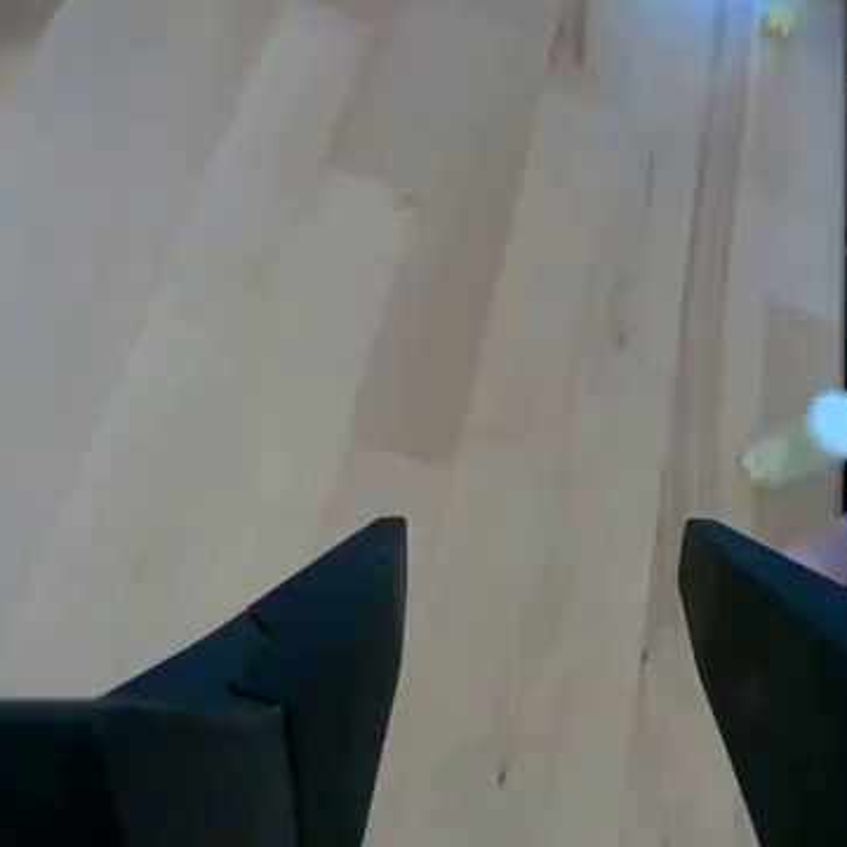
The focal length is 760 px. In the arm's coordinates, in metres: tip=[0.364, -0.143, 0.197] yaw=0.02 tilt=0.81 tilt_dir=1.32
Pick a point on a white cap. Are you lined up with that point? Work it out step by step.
White cap: pixel (836, 422)
Going straight down, the gripper lands at: (358, 694)
Offset right in the image: about 0.176 m
Offset up in the image: about 0.101 m
Image right, in the arm's axes = (cos(yaw), sin(yaw)) = (cos(0.02), sin(0.02)) = (1.000, 0.020)
Image up, in the arm's axes = (-sin(yaw), cos(yaw)) = (-0.020, 1.000)
Move = offset right * image right + offset up * image up = 0.176 * (1.000, 0.020) + 0.101 * (-0.020, 1.000) = (0.174, 0.105) m
Goal = tip + move = (0.364, -0.143) + (0.174, 0.105) = (0.538, -0.038) m
Distance to move = sqrt(0.174^2 + 0.105^2) = 0.203 m
Lined up (within 0.02 m)? 0.203 >= 0.02, so no
